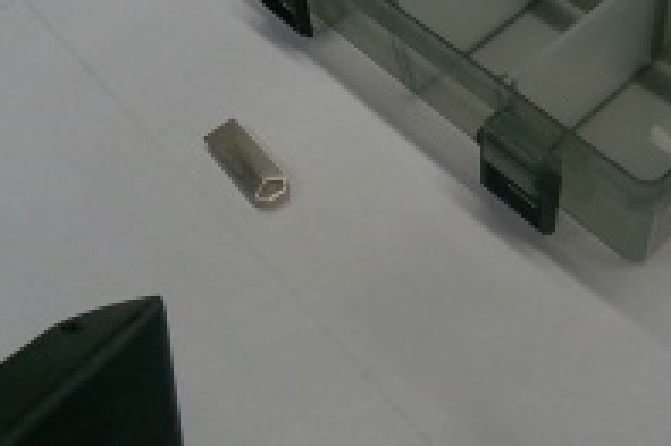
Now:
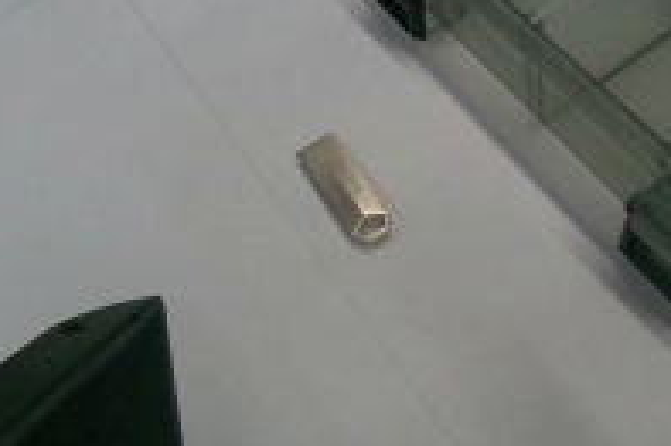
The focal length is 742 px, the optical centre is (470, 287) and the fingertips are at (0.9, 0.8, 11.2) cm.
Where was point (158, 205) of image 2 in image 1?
[84, 196]
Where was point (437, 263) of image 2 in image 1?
[330, 215]
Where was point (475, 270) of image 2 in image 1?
[363, 217]
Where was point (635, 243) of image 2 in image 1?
[493, 175]
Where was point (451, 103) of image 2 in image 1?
[337, 87]
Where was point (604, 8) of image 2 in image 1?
out of view
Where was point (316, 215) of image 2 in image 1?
[224, 187]
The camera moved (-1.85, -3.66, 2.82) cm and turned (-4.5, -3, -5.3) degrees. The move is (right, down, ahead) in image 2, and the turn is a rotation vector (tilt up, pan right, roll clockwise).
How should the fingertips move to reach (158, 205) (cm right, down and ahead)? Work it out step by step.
In image 1: (84, 196)
Lens distortion: small
Corrected for the turn = (84, 196) rotated by (4.5, 3, 5.3) degrees = (139, 106)
Disparity in y = 106 − 205 = -99 px
Pixels from centre = 106 − 287 = -181 px
Depth = (focal length × move down − pixels from centre × move ahead) / disparity = (742 × (-3.66) − (-181) × 2.82) / (-99) = (-2715.72 − (-510.42)) / (-99) = -2205.3 / (-99) = 22.3 cm
Right of the camera = (x − centre x) × depth / focal length = (158 − 470) × 22.3 / 742 = -9.4 cm
Down from the camera = (y − centre y) × depth / focal length = (205 − 287) × 22.3 / 742 = -2.5 cm
Offset = (right, down, depth) − fingertips = (-9.4, -2.5, 22.3) − (0.9, 0.8, 11.2) = (-10.3, -3.3, 11.1) cm
Would the fingertips close on that exact spot? no
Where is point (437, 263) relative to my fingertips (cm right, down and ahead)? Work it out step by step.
In image 1: (330, 215)
Lens distortion: small
Corrected for the turn = (330, 215) rotated by (4.5, 3, 5.3) degrees = (378, 146)
Disparity in y = 146 − 263 = -117 px
Pixels from centre = 146 − 287 = -141 px
Depth = (focal length × move down − pixels from centre × move ahead) / disparity = (742 × (-3.66) − (-141) × 2.82) / (-117) = (-2715.72 − (-397.62)) / (-117) = -2318.1 / (-117) = 19.8 cm
Right of the camera = (x − centre x) × depth / focal length = (437 − 470) × 19.8 / 742 = -0.9 cm
Down from the camera = (y − centre y) × depth / focal length = (263 − 287) × 19.8 / 742 = -0.6 cm
Offset = (right, down, depth) − fingertips = (-0.9, -0.6, 19.8) − (0.9, 0.8, 11.2) = (-1.8, -1.4, 8.6) cm
Would the fingertips close on that exact spot? no
